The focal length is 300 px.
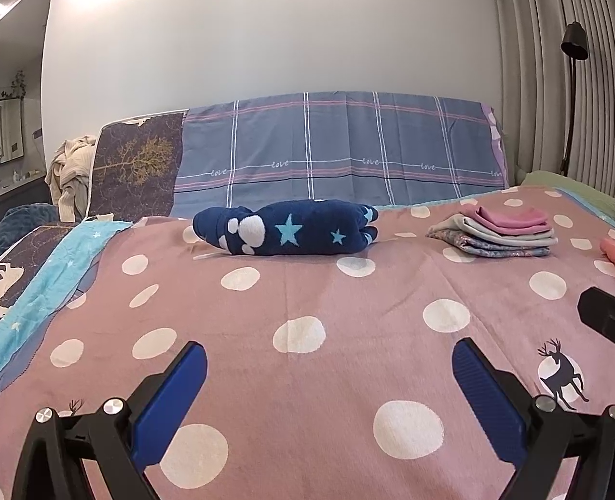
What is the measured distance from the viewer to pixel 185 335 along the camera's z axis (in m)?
0.367

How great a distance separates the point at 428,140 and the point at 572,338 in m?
1.090

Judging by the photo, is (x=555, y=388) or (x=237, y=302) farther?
(x=237, y=302)

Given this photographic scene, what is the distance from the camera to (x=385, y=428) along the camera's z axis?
226mm

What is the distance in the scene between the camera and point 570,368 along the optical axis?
0.229 meters

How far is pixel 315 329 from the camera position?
14.40 inches

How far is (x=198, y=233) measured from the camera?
63.1 cm

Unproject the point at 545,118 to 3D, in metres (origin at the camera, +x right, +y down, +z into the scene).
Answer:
(1.173, -0.679, 1.024)

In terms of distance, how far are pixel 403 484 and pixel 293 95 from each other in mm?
1331

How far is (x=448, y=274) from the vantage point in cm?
45.6

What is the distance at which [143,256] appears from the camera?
2.184ft

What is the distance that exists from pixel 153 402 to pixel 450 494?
226 millimetres

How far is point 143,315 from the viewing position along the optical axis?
42.6 cm

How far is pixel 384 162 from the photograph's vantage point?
1.133 metres

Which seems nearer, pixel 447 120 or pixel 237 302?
pixel 237 302

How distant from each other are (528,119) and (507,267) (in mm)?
1324

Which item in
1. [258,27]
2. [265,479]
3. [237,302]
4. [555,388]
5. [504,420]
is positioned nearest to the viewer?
[504,420]

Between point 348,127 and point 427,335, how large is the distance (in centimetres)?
102.2

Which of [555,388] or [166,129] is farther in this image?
[166,129]

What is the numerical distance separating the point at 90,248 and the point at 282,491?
73.9cm

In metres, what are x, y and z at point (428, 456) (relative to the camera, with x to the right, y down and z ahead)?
(0.098, 0.175, 0.190)

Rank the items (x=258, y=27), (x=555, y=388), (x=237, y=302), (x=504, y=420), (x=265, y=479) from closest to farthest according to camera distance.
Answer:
1. (x=504, y=420)
2. (x=265, y=479)
3. (x=555, y=388)
4. (x=237, y=302)
5. (x=258, y=27)

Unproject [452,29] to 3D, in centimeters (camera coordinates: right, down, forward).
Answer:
(75.9, -122.8, 114.6)
